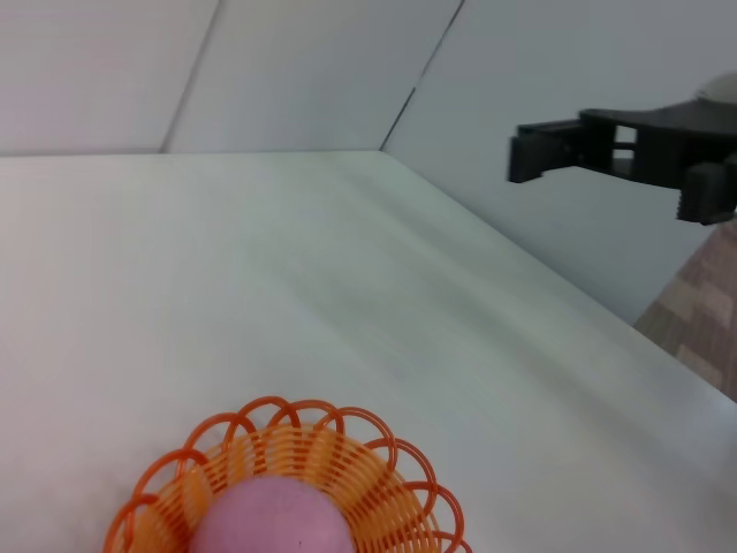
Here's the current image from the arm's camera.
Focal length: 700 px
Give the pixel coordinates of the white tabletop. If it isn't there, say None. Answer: [287, 289]
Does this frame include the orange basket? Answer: Yes
